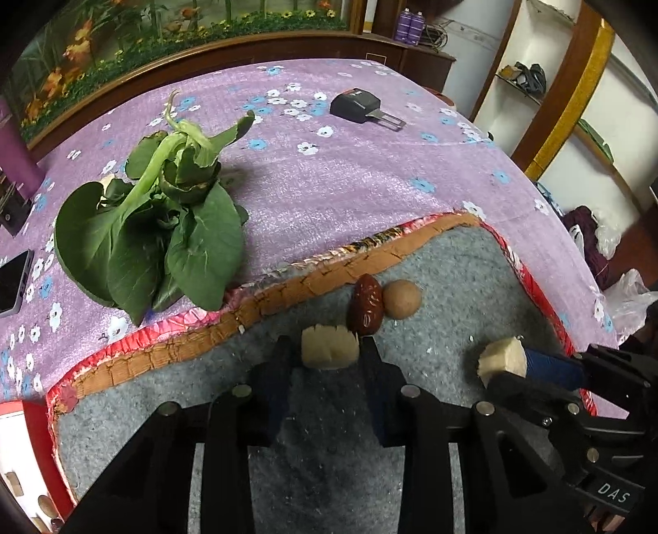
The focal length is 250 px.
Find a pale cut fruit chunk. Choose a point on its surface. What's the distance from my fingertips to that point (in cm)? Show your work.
Where the fingertips would meet: pixel (325, 343), depth ~ 13.1 cm
Pale cut fruit chunk: pixel (328, 347), depth ~ 11.1 cm
Forward = object depth - fingertip depth = 11.1 - 13.1 = -2.0 cm
Right of the fingertips ~ 0.1 cm
Down from the fingertips ~ -0.3 cm
Straight-line distance = sqrt(forward**2 + right**2 + down**2) = sqrt((-2.0)**2 + 0.1**2 + (-0.3)**2) = 2.0 cm
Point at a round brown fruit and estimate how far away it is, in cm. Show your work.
Location: (402, 299)
Edge pixels: (401, 279), (404, 319)
Apparent size = sqrt((404 - 401)**2 + (319 - 279)**2) = 40 px
Actual size ~ 2.1 cm
Distance = focal length * actual size / apparent size = 250 * 2.1 / 40 = 13.1 cm
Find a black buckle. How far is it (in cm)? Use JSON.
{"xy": [358, 106], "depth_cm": 22.9}
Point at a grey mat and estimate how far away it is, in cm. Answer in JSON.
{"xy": [452, 288], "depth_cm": 15.0}
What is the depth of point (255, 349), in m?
0.121
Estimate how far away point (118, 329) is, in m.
0.121
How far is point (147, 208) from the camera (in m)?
0.104
